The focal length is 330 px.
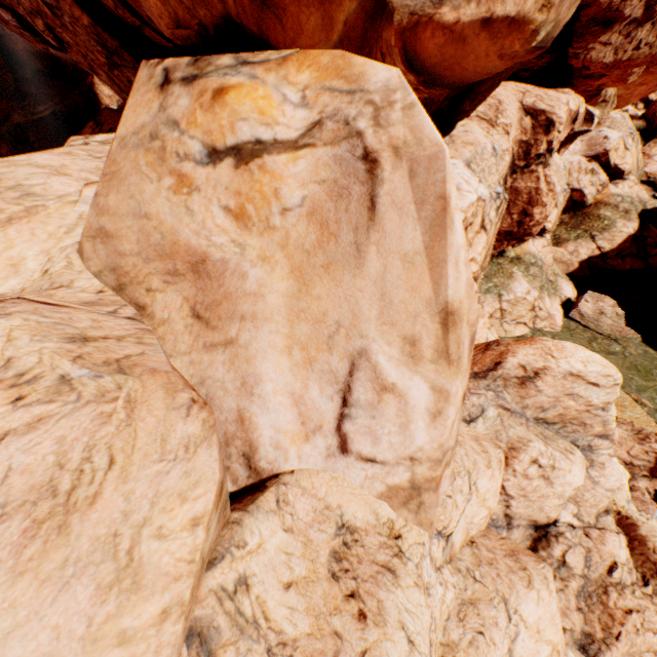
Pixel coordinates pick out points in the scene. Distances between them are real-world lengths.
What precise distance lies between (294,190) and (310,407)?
2453 millimetres

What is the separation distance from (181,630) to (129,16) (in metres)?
14.1

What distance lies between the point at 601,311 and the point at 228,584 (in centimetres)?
2366

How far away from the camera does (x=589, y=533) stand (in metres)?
8.31

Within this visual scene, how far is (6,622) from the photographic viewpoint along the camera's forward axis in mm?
1730

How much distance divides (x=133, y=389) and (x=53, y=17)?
659 inches

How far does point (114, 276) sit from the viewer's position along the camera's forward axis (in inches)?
185

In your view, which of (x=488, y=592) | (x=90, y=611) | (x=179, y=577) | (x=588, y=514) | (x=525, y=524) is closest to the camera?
(x=90, y=611)

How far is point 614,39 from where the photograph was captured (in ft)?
57.0

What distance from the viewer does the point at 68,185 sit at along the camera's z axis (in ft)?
20.0

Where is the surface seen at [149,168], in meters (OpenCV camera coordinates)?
(-2.37, -2.11, 4.35)

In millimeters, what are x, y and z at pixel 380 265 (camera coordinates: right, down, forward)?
(542, -660, 3434)

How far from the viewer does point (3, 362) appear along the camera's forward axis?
2777mm

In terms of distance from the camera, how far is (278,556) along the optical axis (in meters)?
3.05

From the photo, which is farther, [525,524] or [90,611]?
[525,524]

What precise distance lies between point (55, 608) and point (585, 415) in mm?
10258

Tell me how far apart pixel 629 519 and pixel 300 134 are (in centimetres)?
1292

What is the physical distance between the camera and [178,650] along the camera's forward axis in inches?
81.4

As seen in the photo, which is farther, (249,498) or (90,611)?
(249,498)

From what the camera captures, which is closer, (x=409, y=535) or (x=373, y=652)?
(x=373, y=652)

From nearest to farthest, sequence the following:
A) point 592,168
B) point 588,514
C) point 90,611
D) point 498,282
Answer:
point 90,611
point 588,514
point 498,282
point 592,168

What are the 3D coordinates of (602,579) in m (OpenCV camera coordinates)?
(6.55, 6.01, 7.86)

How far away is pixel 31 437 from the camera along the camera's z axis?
2.39m
